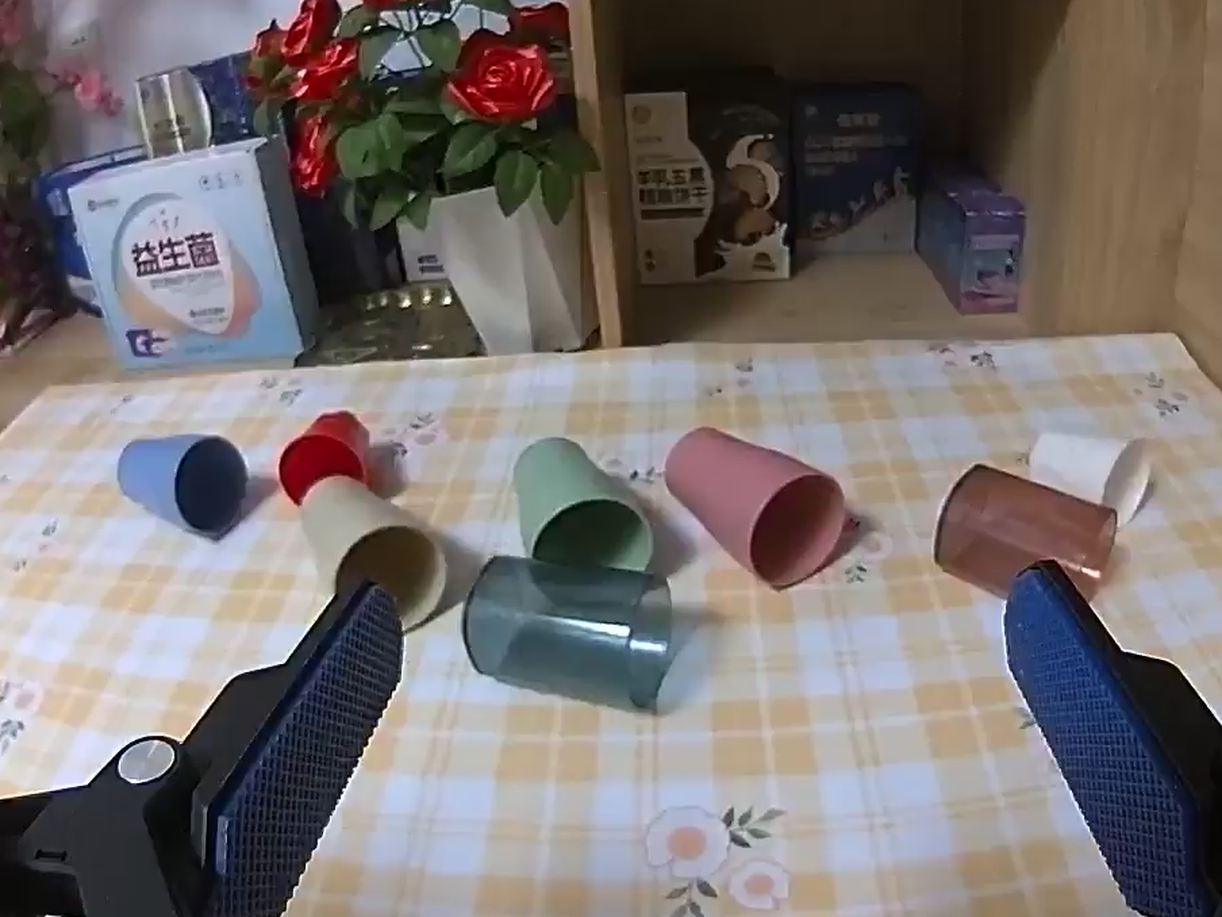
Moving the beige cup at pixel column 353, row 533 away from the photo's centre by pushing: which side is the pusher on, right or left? right
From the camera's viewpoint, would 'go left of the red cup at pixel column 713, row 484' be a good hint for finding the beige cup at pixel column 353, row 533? yes
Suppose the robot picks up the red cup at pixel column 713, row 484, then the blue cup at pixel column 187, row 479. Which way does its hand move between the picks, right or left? left
